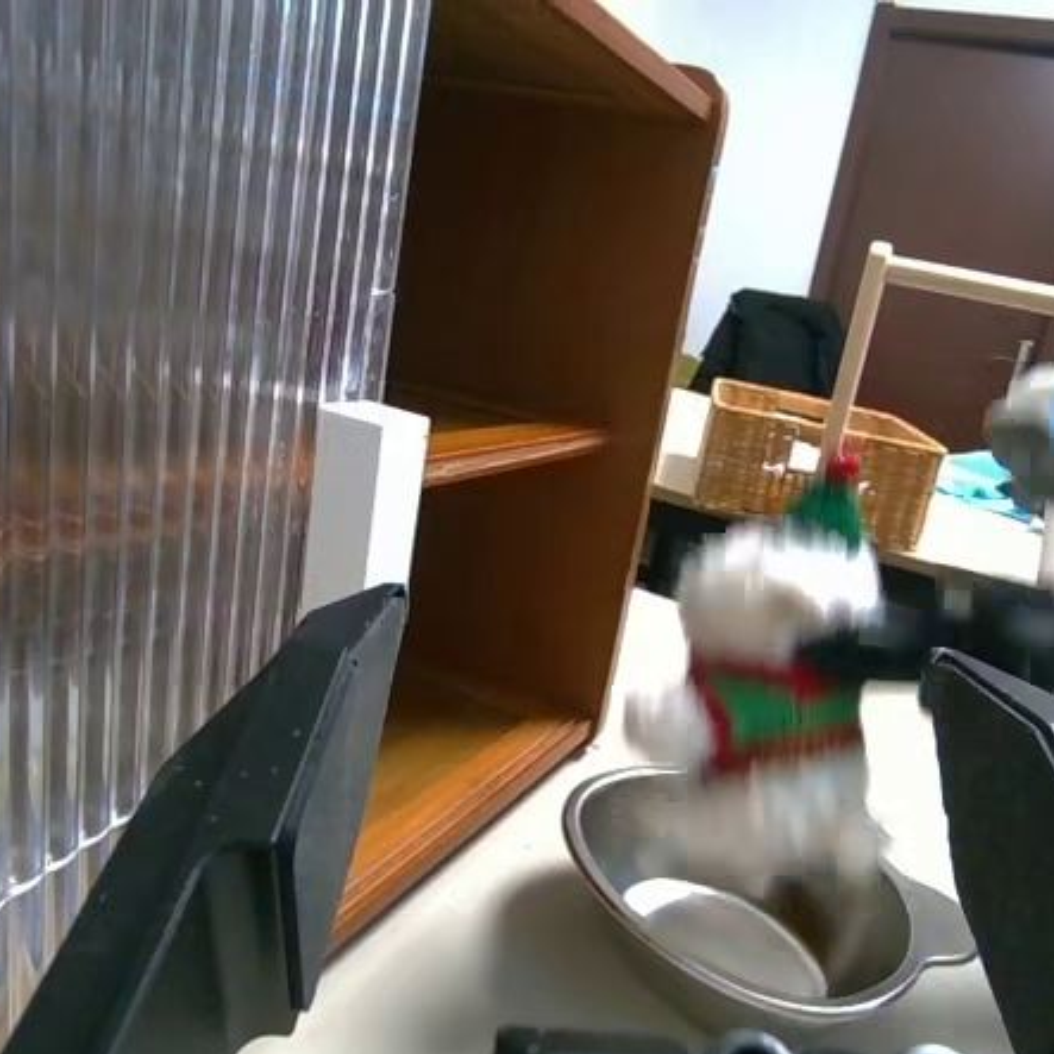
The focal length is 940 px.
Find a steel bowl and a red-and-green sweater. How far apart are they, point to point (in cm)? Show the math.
Steel bowl: at (793, 962), depth ≈ 36.2 cm
Red-and-green sweater: at (779, 714), depth ≈ 30.3 cm
Offset across the image ≈ 10.7 cm
Depth offset = 36.2 - 30.3 = 5.9 cm
Total distance = sqrt(offset across the image^2 + depth offset^2) = sqrt(10.7^2 + 5.9^2) = 12.2 cm
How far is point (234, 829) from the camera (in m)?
0.068
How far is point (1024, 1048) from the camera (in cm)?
8.5
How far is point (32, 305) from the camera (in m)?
0.157
